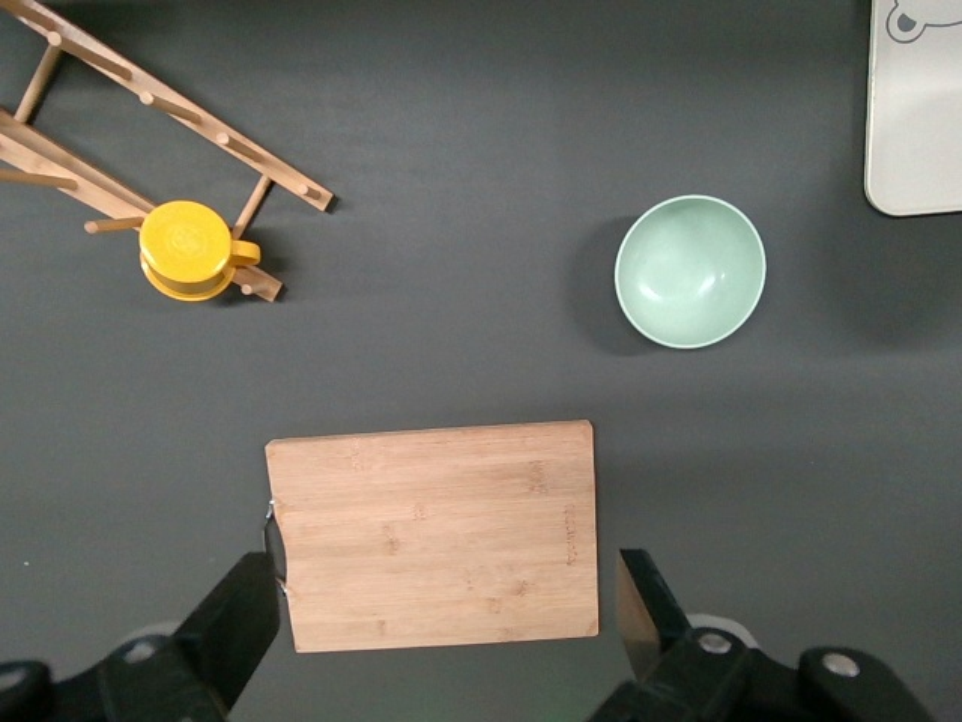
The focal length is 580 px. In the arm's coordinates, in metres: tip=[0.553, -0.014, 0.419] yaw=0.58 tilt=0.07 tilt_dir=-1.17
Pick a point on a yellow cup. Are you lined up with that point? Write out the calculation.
Yellow cup: pixel (191, 256)
Spot straight below the gripper: (480, 364)
Offset right in the picture: about -0.226 m
Offset up in the picture: about 0.106 m
Picture right, in the arm's axes = (cos(yaw), sin(yaw)) = (cos(0.58), sin(0.58)) = (0.836, 0.548)
Picture up, in the arm's axes = (-sin(yaw), cos(yaw)) = (-0.548, 0.836)
Move = offset right * picture right + offset up * picture up = -0.226 * (0.836, 0.548) + 0.106 * (-0.548, 0.836) = (-0.247, -0.035) m
Target = tip + move = (0.553, -0.014) + (-0.247, -0.035) = (0.306, -0.049) m
Length of the move = sqrt((-0.247)^2 + (-0.035)^2) = 0.249 m
Lined up (within 0.02 m)? 0.249 >= 0.02, so no
